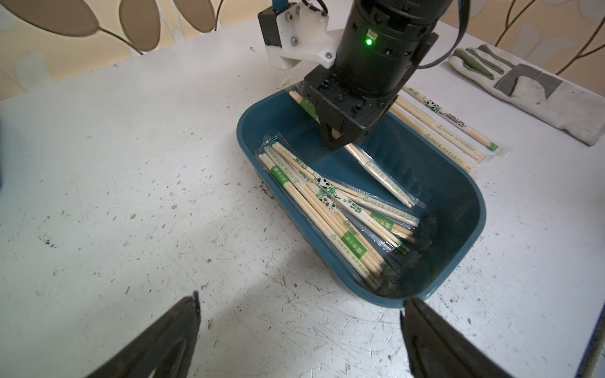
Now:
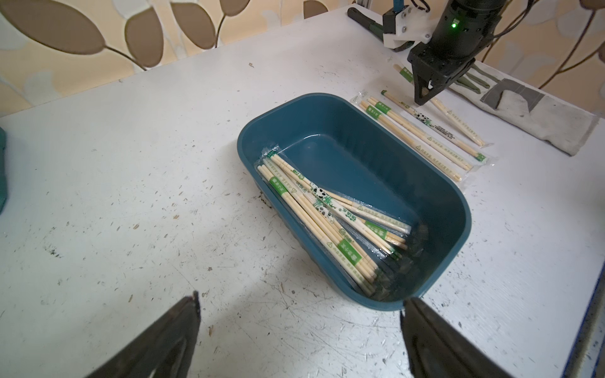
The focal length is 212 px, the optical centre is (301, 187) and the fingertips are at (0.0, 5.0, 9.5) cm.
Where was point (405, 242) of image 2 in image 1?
[413, 235]
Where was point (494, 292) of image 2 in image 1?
[506, 288]
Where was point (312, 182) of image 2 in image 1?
[315, 171]
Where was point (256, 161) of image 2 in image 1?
[256, 149]
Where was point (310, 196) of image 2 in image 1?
[313, 186]
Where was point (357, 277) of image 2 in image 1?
[362, 271]
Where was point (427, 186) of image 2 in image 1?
[437, 176]
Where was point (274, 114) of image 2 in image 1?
[273, 100]
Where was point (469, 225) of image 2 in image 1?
[482, 218]
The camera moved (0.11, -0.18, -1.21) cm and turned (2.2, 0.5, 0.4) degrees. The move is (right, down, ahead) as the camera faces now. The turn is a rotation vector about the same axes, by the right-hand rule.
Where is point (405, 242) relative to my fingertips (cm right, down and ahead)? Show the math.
Match in image 1: (413, 235)
Lens distortion: small
Without the rotation = (413, 235) rotated by (-2.2, -0.5, -0.4) degrees = (412, 243)
Disparity in x = 412 - 405 = 7 px, too small to triangulate
Depth by eye ≈ 24.6 cm
Right of the camera ≈ 12.1 cm
Down from the camera ≈ 6.0 cm
Offset = (right, down, depth) - fingertips = (12.1, 6.0, 24.6) - (0.0, 5.0, 9.5) = (12.1, 1.0, 15.1) cm
Between the fingers? no
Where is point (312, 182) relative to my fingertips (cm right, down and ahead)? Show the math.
Match in image 1: (315, 171)
Lens distortion: small
Without the rotation = (315, 171) rotated by (-2.2, -0.5, -0.4) degrees = (313, 179)
Disparity in y = 179 - 182 = -3 px, too small to triangulate
Depth by eye ≈ 29.0 cm
Right of the camera = (x - centre x) × depth / focal length = (312 - 301) × 29.0 / 212 = 1.5 cm
Down from the camera = (y - centre y) × depth / focal length = (182 - 187) × 29.0 / 212 = -0.7 cm
Offset = (right, down, depth) - fingertips = (1.5, -0.7, 29.0) - (0.0, 5.0, 9.5) = (1.5, -5.7, 19.5) cm
Between the fingers? no
